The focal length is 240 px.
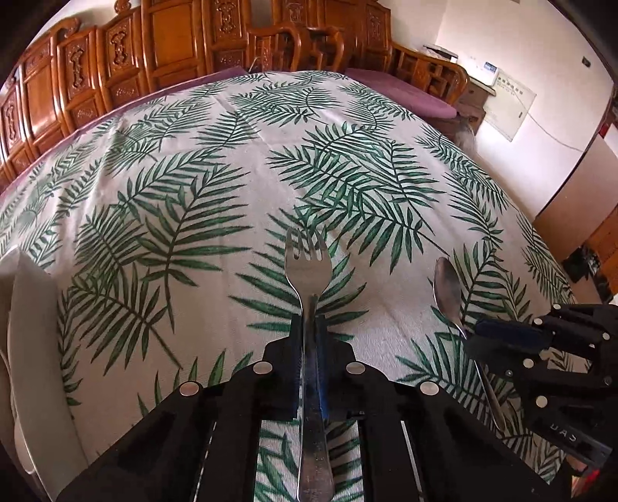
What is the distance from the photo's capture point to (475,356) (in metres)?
0.116

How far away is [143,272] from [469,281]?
9.59 inches

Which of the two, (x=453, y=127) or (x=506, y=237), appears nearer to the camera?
(x=506, y=237)

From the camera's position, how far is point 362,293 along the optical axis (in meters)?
0.144

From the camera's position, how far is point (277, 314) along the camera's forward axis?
13.2cm

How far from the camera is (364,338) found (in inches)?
5.10

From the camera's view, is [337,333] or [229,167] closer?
[337,333]

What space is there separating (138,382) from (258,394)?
91 mm

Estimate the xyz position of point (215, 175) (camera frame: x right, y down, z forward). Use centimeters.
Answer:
(-8.3, -7.8, 19.0)

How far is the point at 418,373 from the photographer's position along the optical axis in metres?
0.120

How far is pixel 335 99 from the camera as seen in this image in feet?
1.040

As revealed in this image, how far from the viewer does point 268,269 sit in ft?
0.482

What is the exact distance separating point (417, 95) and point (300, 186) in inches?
36.74

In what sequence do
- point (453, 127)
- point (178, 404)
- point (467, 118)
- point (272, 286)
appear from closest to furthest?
point (178, 404) < point (272, 286) < point (453, 127) < point (467, 118)

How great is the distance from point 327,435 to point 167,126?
0.371 meters

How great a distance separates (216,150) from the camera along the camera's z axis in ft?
0.683

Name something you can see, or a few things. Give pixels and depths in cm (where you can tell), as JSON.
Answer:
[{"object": "spoon", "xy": [445, 281], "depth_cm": 15.4}, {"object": "metal fork", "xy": [308, 266], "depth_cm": 14.2}, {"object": "white utensil tray", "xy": [27, 347]}]

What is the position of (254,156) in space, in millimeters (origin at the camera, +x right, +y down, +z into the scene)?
(-52, -102, 208)
